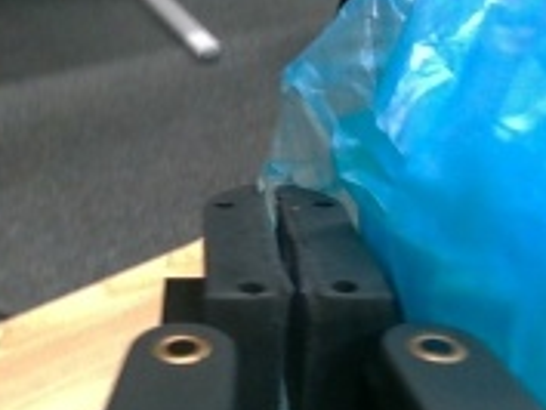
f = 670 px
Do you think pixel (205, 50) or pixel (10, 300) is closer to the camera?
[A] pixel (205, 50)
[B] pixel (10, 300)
[B] pixel (10, 300)
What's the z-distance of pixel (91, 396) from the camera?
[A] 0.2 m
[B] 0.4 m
[B] 0.4 m
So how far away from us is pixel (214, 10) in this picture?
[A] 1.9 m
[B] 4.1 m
[A] 1.9 m
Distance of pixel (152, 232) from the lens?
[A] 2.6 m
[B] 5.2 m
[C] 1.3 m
[C] 1.3 m
